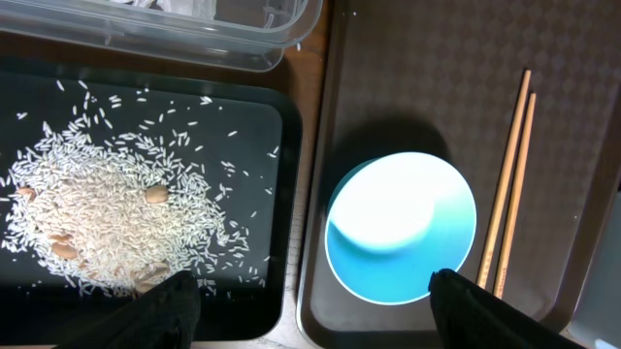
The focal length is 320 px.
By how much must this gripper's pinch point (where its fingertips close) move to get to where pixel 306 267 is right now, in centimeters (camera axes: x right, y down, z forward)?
(-0.5, 4.4, 17.3)

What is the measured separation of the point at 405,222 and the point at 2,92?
0.313 meters

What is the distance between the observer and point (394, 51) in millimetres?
250

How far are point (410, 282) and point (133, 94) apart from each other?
258 mm

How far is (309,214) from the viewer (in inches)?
10.25

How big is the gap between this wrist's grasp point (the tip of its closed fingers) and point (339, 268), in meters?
0.156

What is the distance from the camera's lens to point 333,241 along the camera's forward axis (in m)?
0.258

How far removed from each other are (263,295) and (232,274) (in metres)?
0.033

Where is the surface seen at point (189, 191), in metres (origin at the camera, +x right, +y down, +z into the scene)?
(-0.095, 0.013, 0.244)

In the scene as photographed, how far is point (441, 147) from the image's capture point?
0.901 feet

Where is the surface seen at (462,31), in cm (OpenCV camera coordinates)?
(12.3, -11.8, 25.6)

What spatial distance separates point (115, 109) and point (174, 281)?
0.189 meters

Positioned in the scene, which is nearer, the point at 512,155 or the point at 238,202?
the point at 238,202

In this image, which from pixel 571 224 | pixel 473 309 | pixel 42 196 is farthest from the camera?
pixel 571 224

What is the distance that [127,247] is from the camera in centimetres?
23.7

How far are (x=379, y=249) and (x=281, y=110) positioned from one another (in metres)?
0.149

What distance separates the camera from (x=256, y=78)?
0.773 ft

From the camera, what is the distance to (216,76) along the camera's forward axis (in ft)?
0.752

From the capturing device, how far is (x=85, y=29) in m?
0.205

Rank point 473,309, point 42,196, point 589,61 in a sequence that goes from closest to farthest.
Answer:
1. point 473,309
2. point 42,196
3. point 589,61

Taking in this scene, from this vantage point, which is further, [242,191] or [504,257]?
[504,257]

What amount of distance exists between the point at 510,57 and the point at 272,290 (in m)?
0.286

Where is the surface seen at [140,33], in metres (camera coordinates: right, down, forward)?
(-0.113, -0.093, 0.205)

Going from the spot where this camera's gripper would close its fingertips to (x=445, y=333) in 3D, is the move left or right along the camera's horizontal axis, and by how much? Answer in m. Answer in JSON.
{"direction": "right", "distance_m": 0.037}

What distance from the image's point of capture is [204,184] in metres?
0.245

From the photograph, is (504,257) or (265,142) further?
(504,257)

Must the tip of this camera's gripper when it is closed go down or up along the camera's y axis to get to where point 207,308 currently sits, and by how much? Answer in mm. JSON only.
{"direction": "down", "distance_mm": 77}
